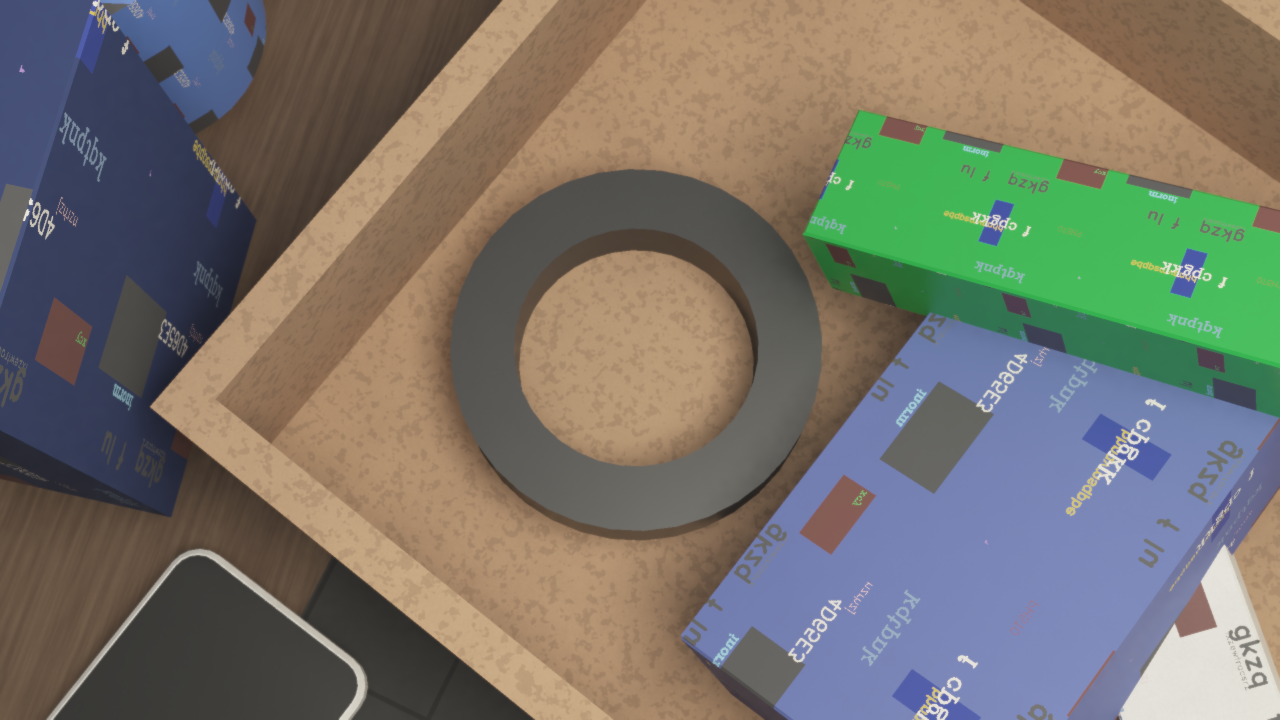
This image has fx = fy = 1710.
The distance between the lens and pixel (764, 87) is 575 millimeters.
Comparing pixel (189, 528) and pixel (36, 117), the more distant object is pixel (189, 528).
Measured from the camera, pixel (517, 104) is 536 millimeters away.
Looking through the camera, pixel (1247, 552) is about 540 millimeters away.
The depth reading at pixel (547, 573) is 538 millimeters.
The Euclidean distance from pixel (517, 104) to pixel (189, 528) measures 171 millimeters.
